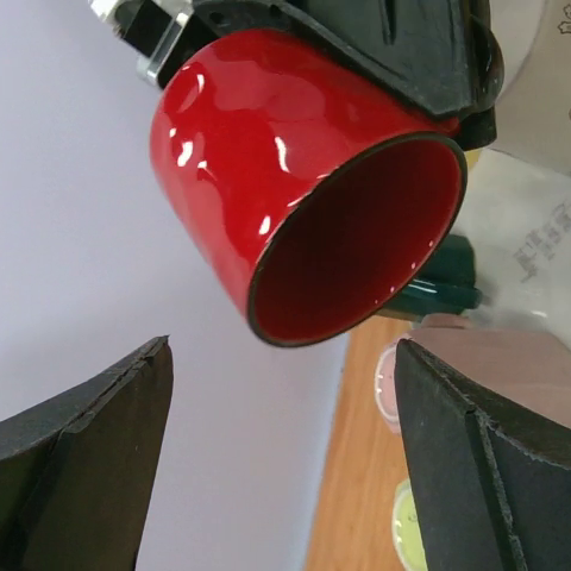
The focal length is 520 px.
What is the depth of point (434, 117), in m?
0.152
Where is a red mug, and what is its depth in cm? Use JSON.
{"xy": [311, 175], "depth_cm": 13.5}
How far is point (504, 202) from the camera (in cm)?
40.9
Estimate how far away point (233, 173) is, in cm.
15.0
